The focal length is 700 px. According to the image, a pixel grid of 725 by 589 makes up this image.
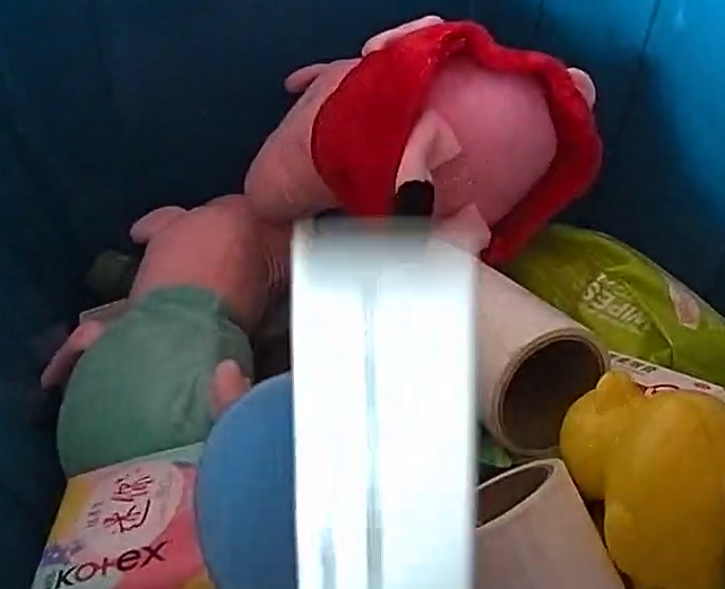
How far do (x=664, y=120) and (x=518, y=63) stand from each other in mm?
105

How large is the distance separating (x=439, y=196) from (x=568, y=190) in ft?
0.212

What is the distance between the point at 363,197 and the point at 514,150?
6.3 cm

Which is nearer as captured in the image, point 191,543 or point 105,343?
point 191,543

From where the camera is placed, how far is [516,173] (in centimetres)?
27.8

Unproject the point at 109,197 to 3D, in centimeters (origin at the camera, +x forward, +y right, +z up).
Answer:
(43.0, -16.2, 6.9)

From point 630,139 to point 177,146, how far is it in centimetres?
26.7

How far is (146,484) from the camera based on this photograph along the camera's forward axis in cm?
22.7

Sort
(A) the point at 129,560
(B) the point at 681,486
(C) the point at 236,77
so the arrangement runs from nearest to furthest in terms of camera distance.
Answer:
(B) the point at 681,486 → (A) the point at 129,560 → (C) the point at 236,77

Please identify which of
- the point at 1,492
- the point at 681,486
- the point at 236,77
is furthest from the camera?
the point at 236,77

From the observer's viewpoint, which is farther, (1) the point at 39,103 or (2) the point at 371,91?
(1) the point at 39,103

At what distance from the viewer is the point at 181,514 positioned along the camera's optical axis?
20.4 centimetres

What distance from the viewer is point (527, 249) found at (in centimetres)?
30.0

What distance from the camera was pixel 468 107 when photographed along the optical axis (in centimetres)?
26.0

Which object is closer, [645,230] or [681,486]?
[681,486]

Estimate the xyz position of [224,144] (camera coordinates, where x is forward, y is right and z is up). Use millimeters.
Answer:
(436, -87, 99)

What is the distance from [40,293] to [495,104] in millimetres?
269

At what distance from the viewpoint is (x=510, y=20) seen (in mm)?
424

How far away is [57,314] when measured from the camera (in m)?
0.388

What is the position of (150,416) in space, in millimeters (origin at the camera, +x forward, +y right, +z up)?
(260, -83, -45)

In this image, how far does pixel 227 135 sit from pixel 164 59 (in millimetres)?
68

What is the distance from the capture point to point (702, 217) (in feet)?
1.008

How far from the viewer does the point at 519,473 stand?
17.9 cm
